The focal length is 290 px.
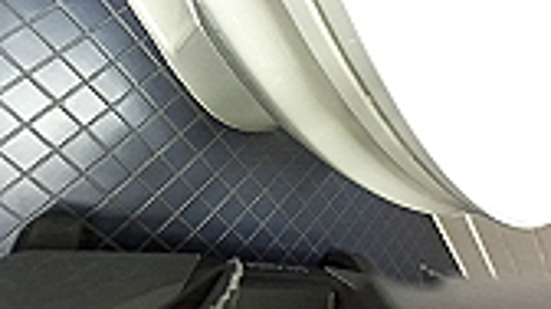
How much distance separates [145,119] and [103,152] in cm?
9.0

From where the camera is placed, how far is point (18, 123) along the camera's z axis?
43.7cm

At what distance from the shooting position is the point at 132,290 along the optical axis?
11.83 inches

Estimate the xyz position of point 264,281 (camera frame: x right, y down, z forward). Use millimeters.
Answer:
(-10, 166, 413)

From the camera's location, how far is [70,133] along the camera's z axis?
470mm

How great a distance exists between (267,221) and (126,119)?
35.2cm

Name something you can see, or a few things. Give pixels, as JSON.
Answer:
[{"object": "toilet bowl", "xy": [267, 77]}]

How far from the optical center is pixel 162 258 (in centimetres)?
38.6

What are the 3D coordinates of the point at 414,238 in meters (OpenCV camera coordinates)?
(0.461, 0.243, 0.940)

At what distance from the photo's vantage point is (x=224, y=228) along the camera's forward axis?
0.61 meters

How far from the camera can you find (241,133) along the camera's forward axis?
61.8cm

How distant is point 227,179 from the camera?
1.996ft

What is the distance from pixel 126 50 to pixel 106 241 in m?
0.33

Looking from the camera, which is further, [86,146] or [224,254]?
[224,254]

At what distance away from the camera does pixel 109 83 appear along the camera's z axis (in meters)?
0.49

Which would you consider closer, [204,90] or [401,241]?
[204,90]

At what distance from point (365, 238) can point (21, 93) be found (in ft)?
2.66

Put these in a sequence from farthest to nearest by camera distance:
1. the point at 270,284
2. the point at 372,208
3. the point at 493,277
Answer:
the point at 493,277, the point at 372,208, the point at 270,284
